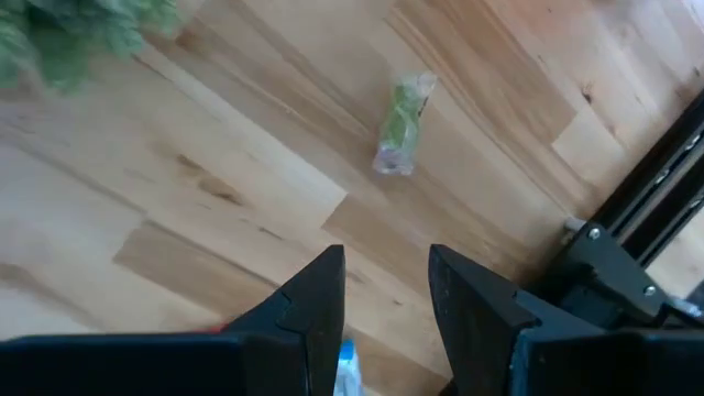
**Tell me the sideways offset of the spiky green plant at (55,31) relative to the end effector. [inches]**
left 7 inches

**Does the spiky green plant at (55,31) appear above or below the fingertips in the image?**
above

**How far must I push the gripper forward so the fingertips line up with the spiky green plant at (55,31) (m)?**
0.12 metres

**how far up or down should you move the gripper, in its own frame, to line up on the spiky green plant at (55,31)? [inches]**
up 3 inches

